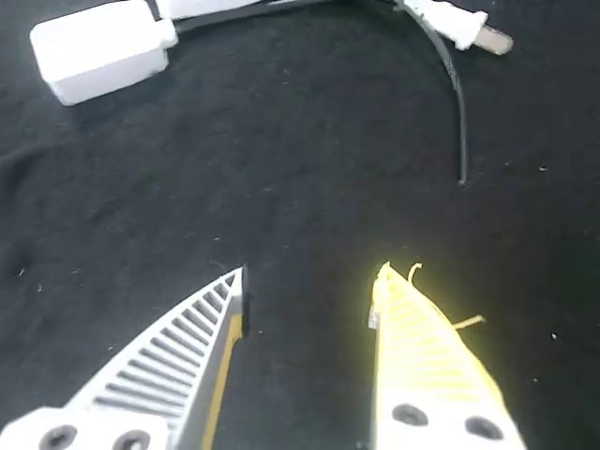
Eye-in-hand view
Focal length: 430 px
Tell me how far it is between the point at (69, 336) and the point at (504, 373).
[A] 7.6 cm
[B] 35.9 cm
[C] 16.5 cm
Answer:
C
From where this photo was taken, how far away is the boxy white outlet socket near (102, 48)?
[A] 17.6 cm
[B] 9.3 cm
[C] 5.0 cm
[D] 33.2 cm
Answer:
A
When you look at this picture and think about how far things are from the camera, which would you say is nearer, the point at (80, 113) or the point at (69, 336)?
[A] the point at (80, 113)
[B] the point at (69, 336)
Answer:
B
What's the depth of the white two-prong plug near (459, 23) in this frame?
[A] 12.3 cm
[B] 18.5 cm
Answer:
B
depth check: the point at (232, 95) vs the point at (504, 373), which is farther
[A] the point at (504, 373)
[B] the point at (232, 95)
Answer:
B
The point at (72, 290) is how far from the camera?
[A] 27.6 cm
[B] 17.0 cm
Answer:
B
